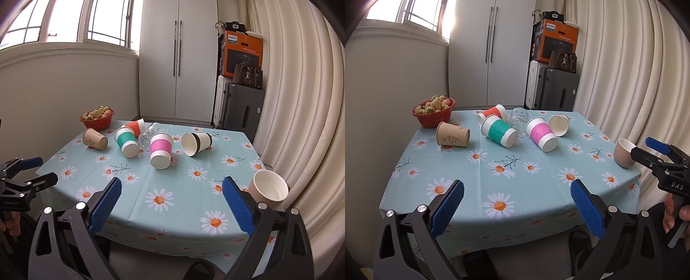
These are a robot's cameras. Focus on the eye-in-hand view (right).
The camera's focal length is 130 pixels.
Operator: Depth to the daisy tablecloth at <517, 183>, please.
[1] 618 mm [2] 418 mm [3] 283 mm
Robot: 3
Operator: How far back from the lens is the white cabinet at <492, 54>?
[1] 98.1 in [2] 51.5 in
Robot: 2
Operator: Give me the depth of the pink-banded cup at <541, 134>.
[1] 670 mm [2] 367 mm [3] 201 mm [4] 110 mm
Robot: 2
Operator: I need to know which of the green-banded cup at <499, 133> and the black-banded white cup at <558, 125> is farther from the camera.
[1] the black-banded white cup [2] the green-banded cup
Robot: 1
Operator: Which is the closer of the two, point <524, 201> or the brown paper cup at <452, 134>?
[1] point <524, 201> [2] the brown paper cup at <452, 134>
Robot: 1
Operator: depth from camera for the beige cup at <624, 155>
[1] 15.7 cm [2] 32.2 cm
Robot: 2
